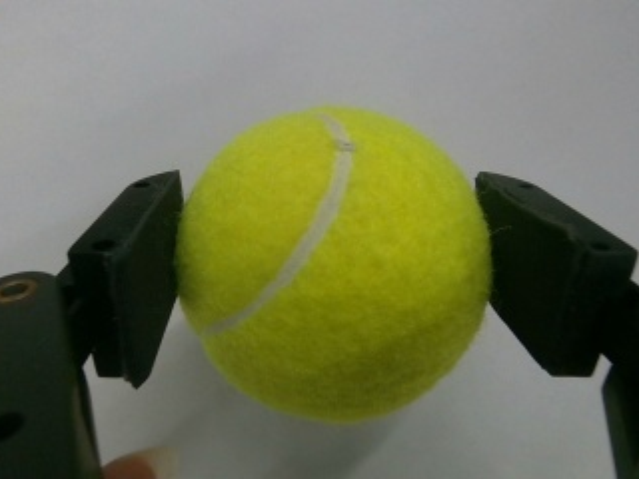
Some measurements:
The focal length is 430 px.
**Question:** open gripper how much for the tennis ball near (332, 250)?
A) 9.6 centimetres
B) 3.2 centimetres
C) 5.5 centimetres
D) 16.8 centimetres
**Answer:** C

